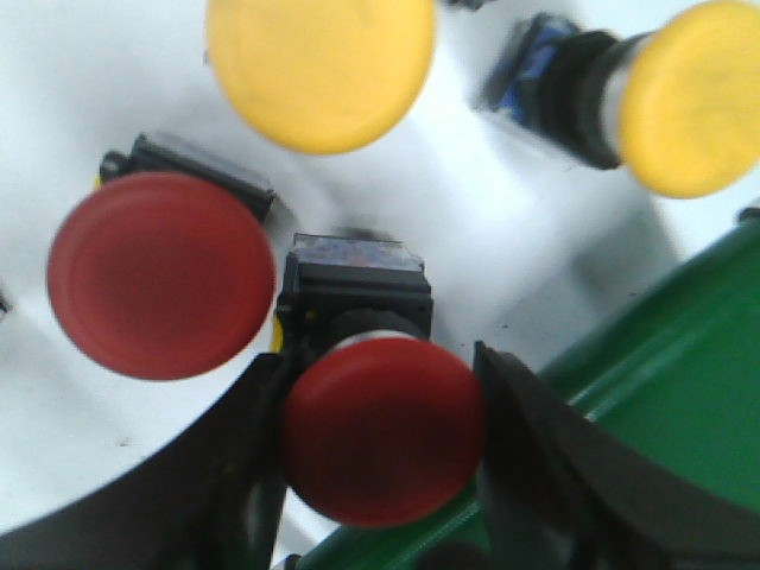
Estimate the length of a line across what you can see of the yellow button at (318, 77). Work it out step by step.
Physical size: about 3.5 cm
Opposite edges: (217, 77), (425, 77)
Size in the image = 425 - 217 = 208 px
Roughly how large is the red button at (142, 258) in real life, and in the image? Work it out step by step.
Physical size: about 3.7 cm
Opposite edges: (84, 200), (236, 352)
Size in the image = sqrt((236 - 84)^2 + (352 - 200)^2) = 215 px
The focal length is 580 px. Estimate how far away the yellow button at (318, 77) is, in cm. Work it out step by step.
Depth = focal length * physical size / size in the image = 580 * 3.5 / 208 = 9.8 cm
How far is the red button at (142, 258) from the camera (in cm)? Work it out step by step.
Depth = focal length * physical size / size in the image = 580 * 3.7 / 215 = 10.0 cm
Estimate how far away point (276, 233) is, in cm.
18.2
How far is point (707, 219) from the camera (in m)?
0.215
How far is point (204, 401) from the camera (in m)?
0.194
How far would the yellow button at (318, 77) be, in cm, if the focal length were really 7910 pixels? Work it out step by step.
Depth = focal length * physical size / size in the image = 7910 * 3.5 / 208 = 133.1 cm
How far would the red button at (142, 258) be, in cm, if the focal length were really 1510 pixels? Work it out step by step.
Depth = focal length * physical size / size in the image = 1510 * 3.7 / 215 = 26.0 cm
